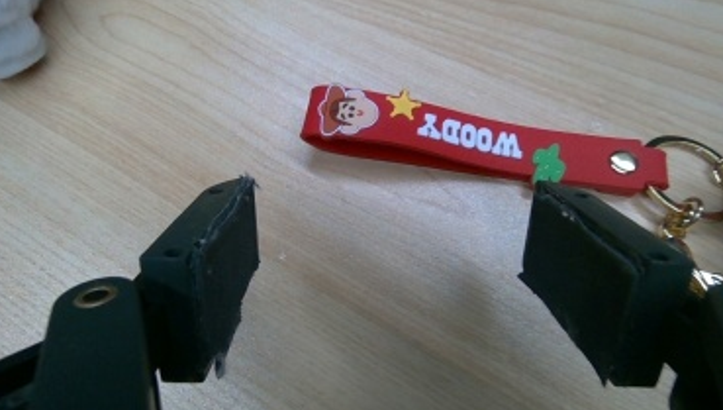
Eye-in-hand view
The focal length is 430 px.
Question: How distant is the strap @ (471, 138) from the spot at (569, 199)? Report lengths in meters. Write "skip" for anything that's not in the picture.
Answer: 0.047 m

